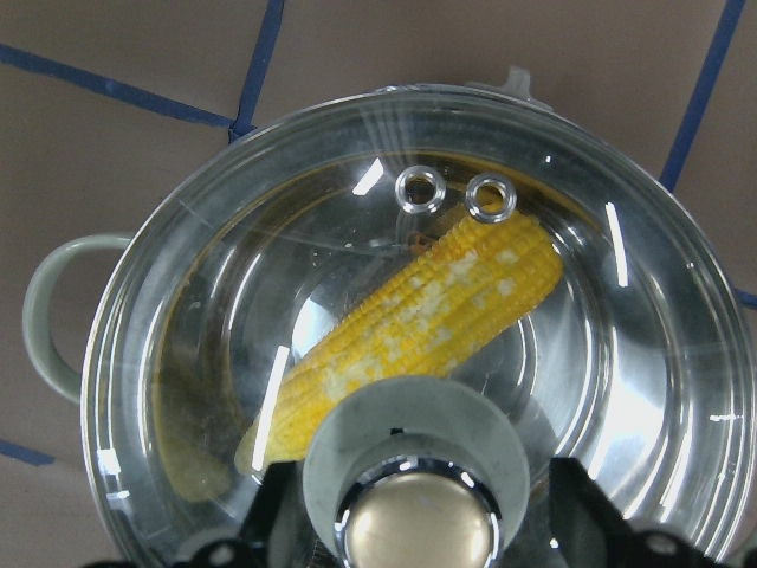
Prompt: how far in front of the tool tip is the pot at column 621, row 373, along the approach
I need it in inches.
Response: 3.7

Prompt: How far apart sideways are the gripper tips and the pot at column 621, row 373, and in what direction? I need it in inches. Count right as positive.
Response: +3.9

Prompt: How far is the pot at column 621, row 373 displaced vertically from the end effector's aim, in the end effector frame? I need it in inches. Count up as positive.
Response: +0.3

